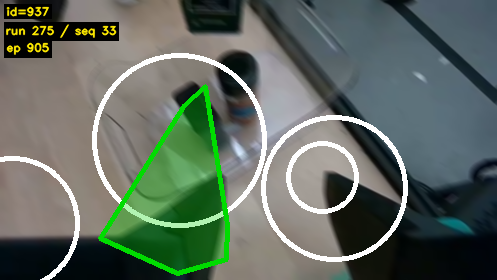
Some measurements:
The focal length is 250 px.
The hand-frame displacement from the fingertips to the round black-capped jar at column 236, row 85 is two centimetres left, two centimetres up and sixteen centimetres forward.
